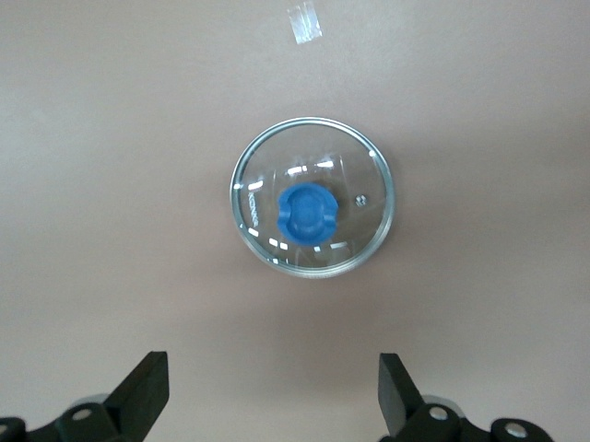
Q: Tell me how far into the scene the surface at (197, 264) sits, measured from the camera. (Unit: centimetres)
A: 41.7 cm.
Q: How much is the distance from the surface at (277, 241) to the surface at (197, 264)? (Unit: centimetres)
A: 10.2 cm.
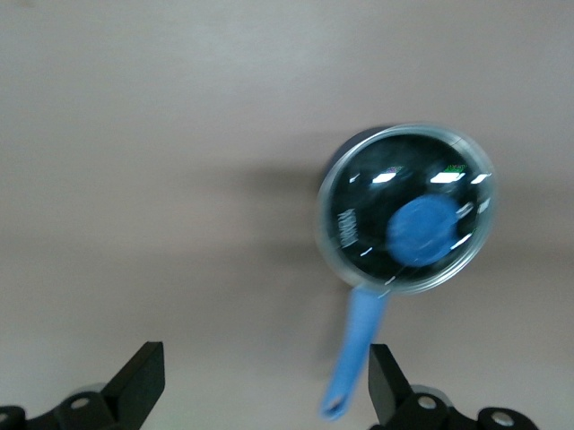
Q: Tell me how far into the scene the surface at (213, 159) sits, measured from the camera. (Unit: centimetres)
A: 40.7 cm.
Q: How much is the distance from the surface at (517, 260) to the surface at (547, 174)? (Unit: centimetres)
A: 11.5 cm.
